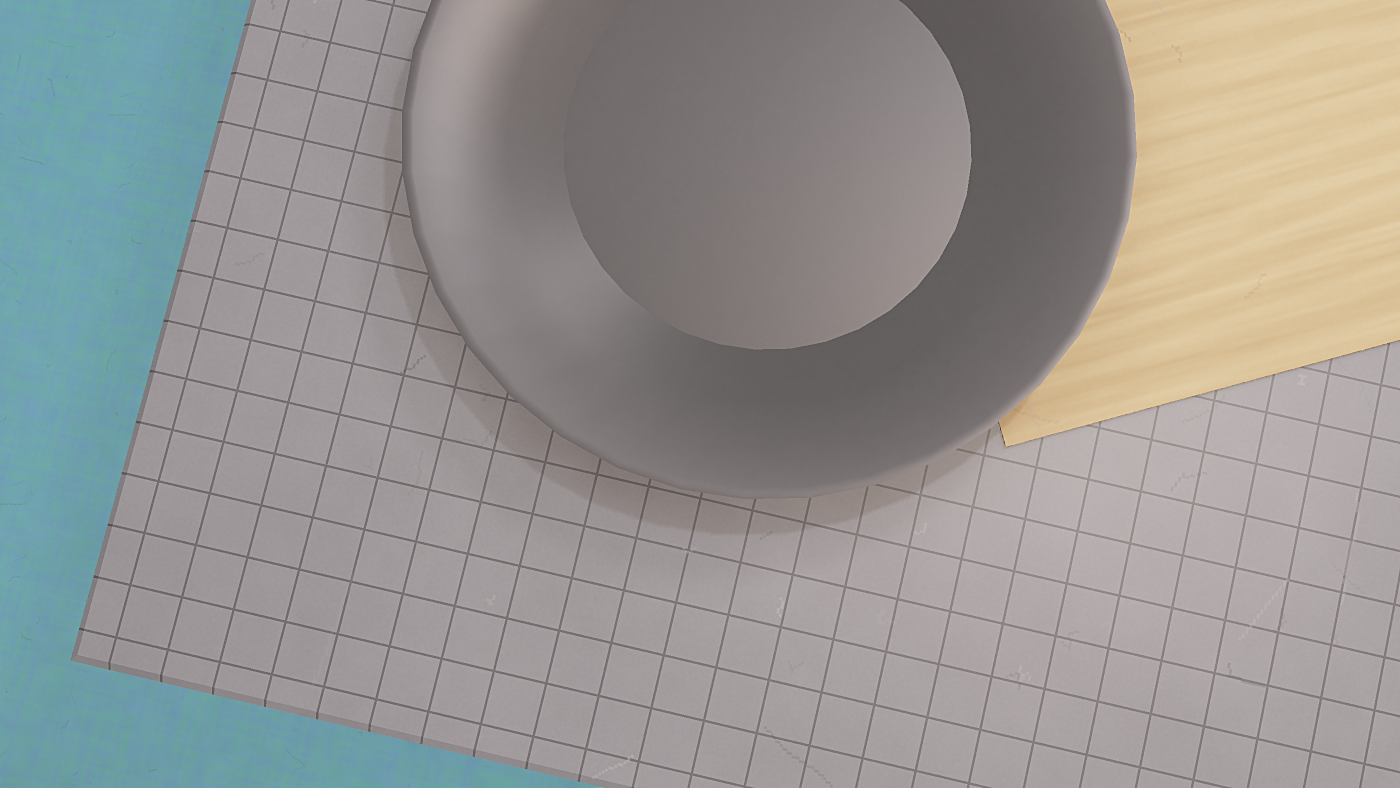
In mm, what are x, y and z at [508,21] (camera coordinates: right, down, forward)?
(-52, -102, 604)

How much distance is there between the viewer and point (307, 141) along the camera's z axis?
24.17 inches

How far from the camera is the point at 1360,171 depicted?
0.61 meters

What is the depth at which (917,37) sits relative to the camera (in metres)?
0.61

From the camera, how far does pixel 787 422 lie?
0.59m

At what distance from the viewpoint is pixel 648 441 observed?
582 mm

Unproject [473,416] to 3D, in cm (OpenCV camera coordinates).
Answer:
(-6.2, 0.6, 60.2)

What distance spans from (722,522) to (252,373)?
0.442 feet

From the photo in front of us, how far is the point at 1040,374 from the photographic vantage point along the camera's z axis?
0.58 metres

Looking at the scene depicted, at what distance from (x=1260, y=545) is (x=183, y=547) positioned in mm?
290

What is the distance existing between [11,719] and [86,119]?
1.286 feet

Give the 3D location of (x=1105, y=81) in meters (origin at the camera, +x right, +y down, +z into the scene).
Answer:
(0.109, -0.084, 0.594)

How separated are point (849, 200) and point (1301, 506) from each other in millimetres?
147

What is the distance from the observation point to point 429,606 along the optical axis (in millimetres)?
595

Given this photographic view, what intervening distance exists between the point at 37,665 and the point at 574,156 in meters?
0.92

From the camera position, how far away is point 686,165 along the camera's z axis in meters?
0.61

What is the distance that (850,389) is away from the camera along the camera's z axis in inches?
23.26

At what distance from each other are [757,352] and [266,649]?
154 mm
